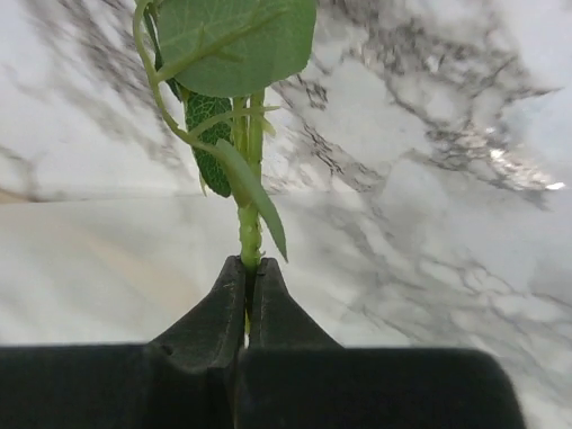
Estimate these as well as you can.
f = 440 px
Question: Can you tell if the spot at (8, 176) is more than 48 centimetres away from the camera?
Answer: no

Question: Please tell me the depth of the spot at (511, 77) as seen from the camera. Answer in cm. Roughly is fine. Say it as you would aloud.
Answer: twenty-one centimetres

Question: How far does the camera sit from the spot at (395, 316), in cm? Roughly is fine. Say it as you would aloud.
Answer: twenty-six centimetres

